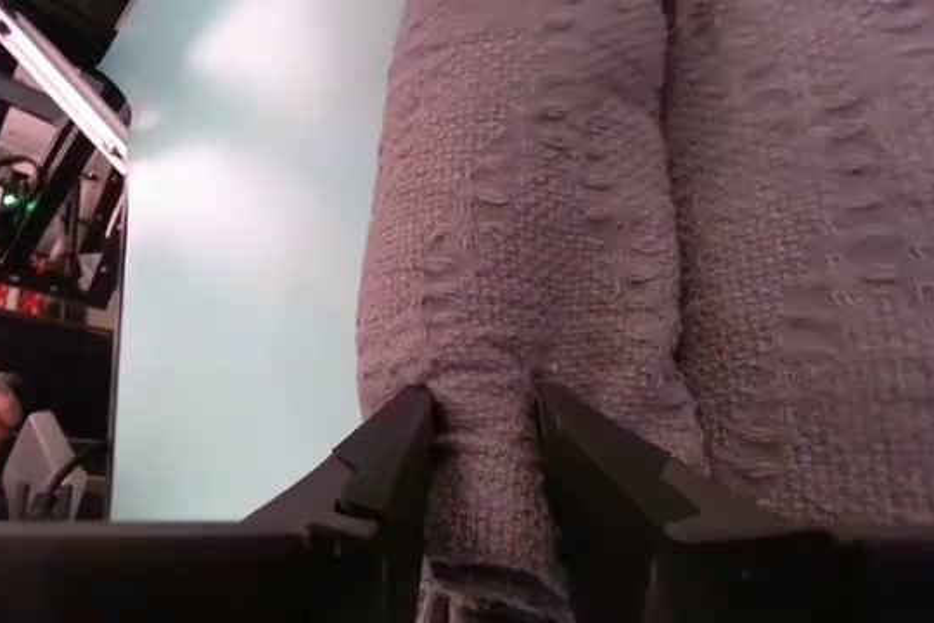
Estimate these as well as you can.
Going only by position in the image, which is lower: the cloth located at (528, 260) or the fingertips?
The fingertips
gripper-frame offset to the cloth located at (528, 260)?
Right: 1.0 cm / up: 2.7 cm / forward: 1.1 cm
